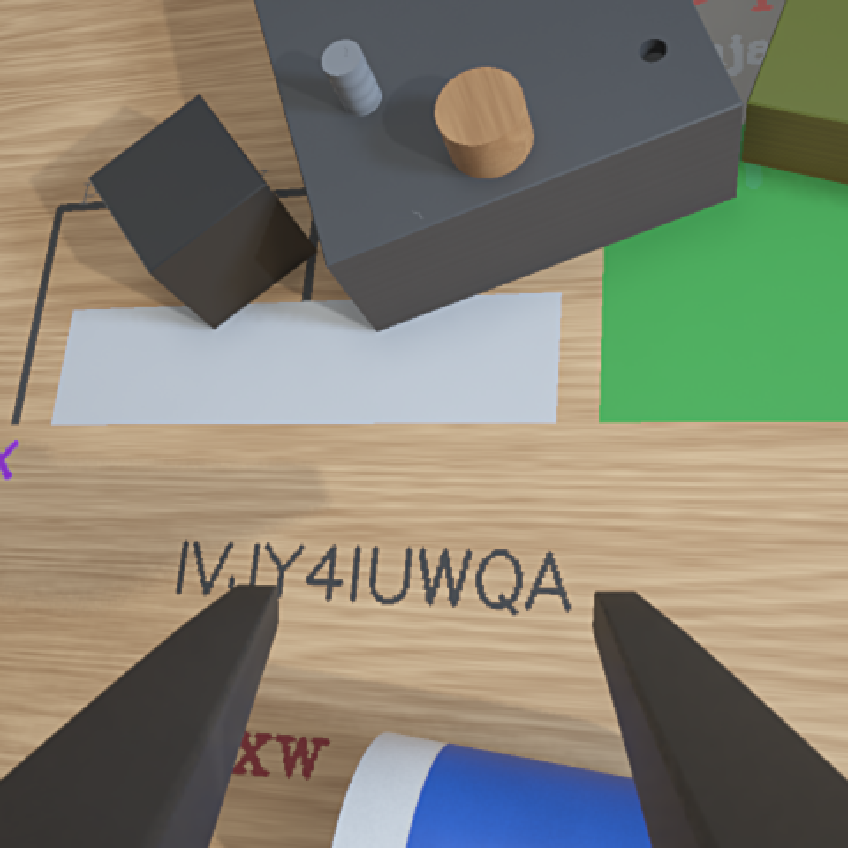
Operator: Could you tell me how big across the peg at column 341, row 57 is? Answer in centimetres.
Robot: 1.1cm
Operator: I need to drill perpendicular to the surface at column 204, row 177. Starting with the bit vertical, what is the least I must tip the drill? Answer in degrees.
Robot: 0 degrees
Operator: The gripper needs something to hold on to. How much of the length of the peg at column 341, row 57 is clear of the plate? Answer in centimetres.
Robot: 1.7cm
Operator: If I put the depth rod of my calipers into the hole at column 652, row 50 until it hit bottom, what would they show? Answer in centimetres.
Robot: 0.5cm
